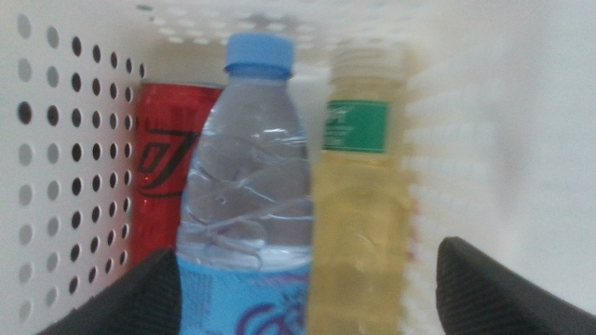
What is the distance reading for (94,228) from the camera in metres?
0.21

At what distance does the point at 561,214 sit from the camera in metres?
0.28

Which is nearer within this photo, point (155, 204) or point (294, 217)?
point (294, 217)

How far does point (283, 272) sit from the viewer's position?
19.3 cm

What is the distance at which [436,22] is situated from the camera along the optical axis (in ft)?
0.69

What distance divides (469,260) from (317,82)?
197 mm

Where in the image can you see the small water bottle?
[244, 194]

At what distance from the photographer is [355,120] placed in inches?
9.36

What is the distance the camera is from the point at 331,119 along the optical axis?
245mm

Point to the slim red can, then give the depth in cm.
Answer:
(160, 167), 24.6 cm

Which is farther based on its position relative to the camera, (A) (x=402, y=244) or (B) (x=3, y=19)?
(A) (x=402, y=244)

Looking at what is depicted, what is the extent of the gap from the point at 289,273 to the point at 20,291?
0.11 meters

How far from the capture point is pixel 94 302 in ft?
0.29

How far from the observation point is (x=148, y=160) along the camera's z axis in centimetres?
24.6

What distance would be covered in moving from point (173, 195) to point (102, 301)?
0.537ft

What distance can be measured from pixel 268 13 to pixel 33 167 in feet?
0.40

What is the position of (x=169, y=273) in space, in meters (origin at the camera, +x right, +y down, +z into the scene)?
(-0.033, 0.028, 0.111)

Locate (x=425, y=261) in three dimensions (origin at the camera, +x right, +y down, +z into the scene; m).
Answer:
(0.070, 0.051, 0.232)
